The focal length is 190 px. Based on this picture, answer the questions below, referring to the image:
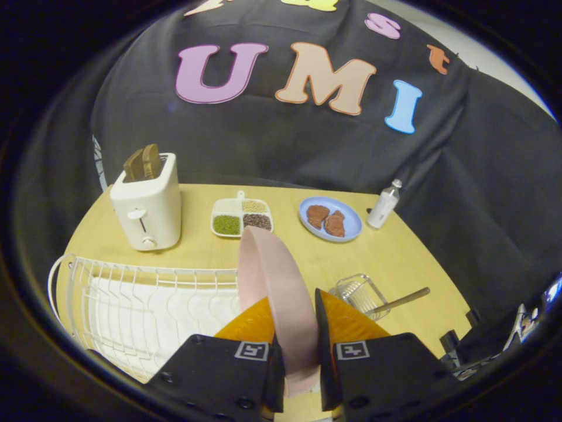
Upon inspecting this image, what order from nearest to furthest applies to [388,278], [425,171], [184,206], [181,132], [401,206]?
[388,278]
[184,206]
[181,132]
[425,171]
[401,206]

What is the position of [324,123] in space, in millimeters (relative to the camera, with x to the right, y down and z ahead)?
(167, -410, 695)

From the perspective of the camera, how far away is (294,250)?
460mm

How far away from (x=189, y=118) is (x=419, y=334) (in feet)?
3.33

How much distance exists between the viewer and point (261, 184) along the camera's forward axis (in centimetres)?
84.5

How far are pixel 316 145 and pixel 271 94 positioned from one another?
0.31 meters

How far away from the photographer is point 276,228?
522 millimetres

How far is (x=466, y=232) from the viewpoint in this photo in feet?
2.19

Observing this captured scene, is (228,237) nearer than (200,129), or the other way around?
(228,237)

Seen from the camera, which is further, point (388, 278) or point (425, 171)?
point (425, 171)

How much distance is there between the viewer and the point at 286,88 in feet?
1.86

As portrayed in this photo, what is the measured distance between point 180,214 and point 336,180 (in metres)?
0.70

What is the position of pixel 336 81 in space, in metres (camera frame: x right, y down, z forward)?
(0.197, -0.595, 0.566)

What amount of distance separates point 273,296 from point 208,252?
0.36m

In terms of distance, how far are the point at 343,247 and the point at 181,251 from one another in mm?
417

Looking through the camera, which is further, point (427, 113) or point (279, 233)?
point (427, 113)

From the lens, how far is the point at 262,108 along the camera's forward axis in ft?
2.01

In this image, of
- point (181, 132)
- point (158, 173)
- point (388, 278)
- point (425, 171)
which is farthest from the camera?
point (425, 171)

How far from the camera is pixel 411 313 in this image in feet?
1.04

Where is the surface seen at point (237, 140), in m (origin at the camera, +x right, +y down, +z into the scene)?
(-0.172, -0.312, 0.685)

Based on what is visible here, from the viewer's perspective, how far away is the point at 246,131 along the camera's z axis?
2.184 ft

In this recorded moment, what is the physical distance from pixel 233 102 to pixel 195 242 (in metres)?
0.55

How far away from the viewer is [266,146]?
2.379 feet
